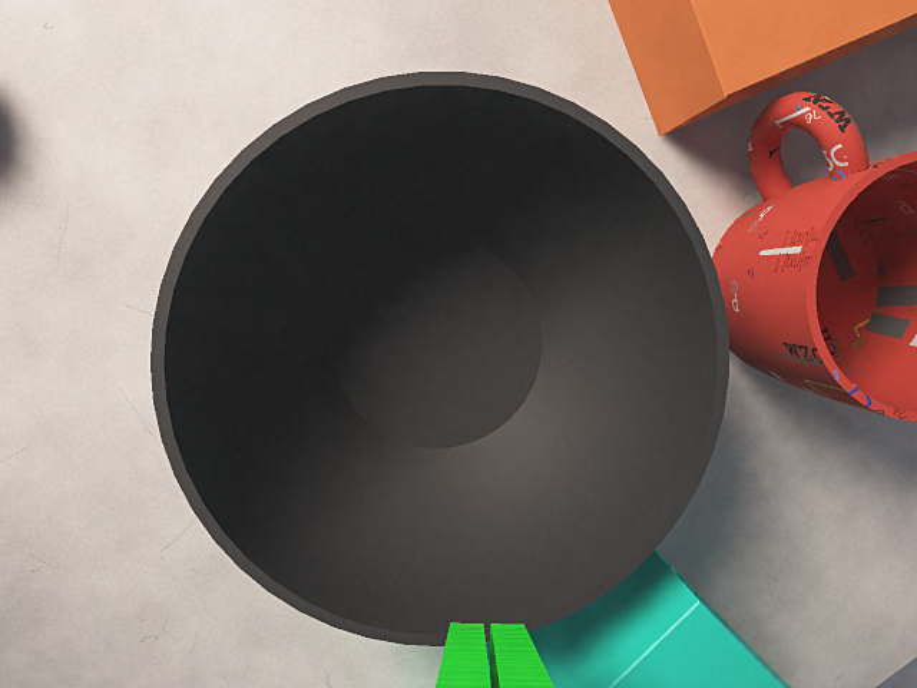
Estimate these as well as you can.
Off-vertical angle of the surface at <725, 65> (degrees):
89
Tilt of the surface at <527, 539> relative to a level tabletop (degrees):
68
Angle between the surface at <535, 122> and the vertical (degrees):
6
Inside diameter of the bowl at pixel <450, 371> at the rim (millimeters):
137
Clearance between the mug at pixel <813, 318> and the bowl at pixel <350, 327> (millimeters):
27
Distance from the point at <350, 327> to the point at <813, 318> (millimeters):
141
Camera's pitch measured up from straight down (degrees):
7
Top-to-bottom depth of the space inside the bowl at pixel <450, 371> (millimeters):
64
